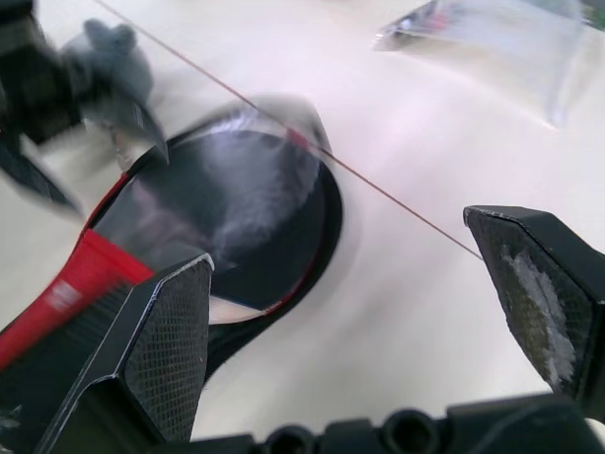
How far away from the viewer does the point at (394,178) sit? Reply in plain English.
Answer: 34.0 cm or so.
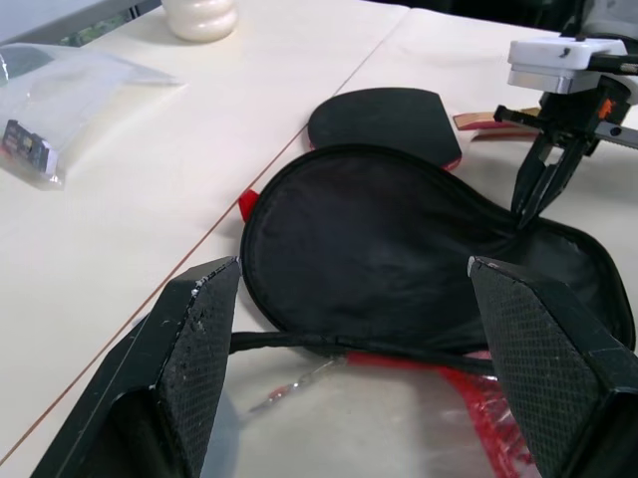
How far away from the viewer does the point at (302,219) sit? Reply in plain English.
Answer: 31.2 cm or so.
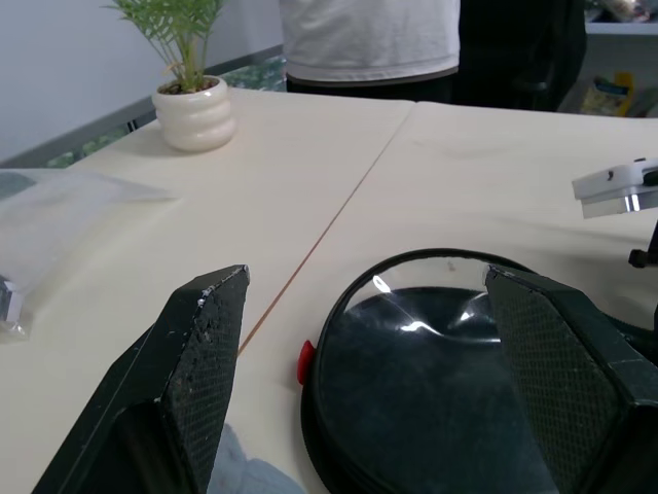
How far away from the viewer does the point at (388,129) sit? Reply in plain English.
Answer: 57.1 cm or so.
